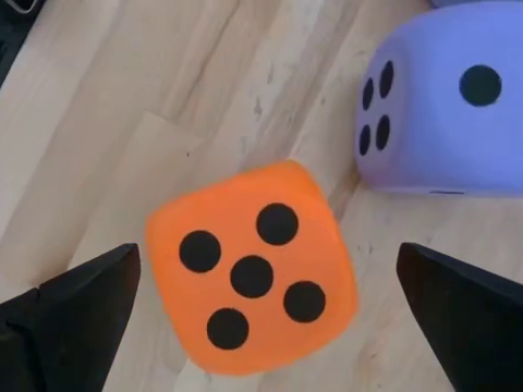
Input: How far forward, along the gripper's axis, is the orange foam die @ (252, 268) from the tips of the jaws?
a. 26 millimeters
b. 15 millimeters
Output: a
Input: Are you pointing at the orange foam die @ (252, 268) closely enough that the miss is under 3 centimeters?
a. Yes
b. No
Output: a
